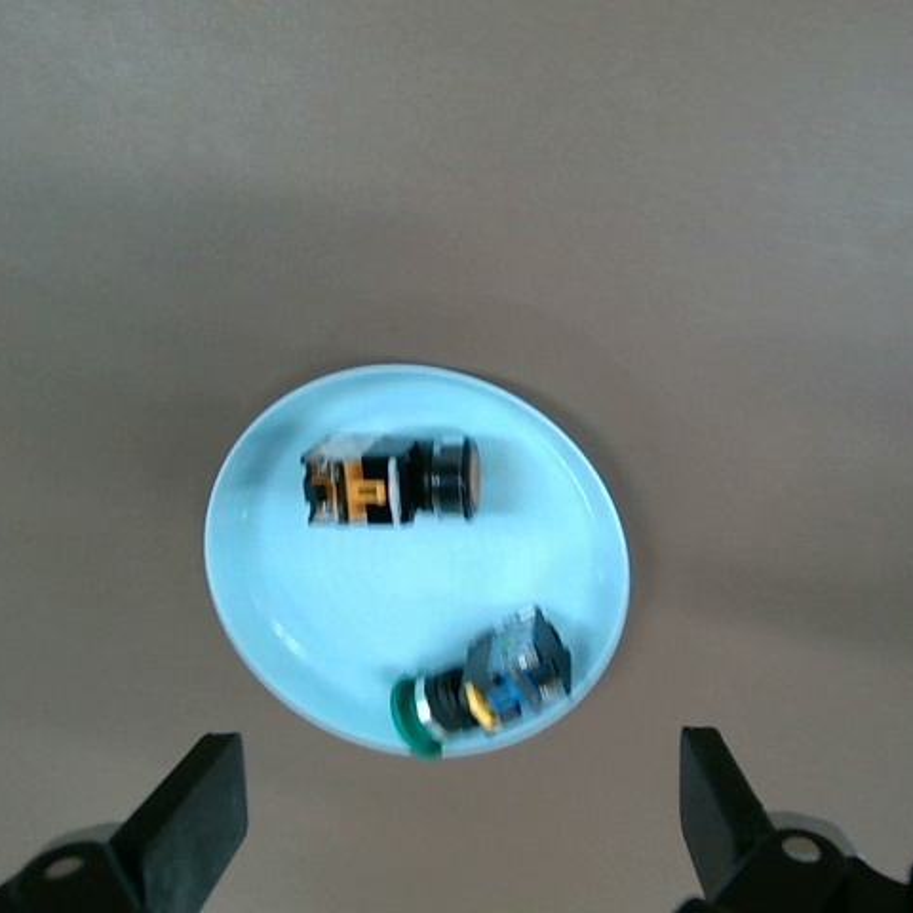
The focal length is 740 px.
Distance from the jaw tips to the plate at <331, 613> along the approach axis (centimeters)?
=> 18.0
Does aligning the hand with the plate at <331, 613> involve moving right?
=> no
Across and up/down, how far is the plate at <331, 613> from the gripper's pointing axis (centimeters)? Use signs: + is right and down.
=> -7.5, 2.3
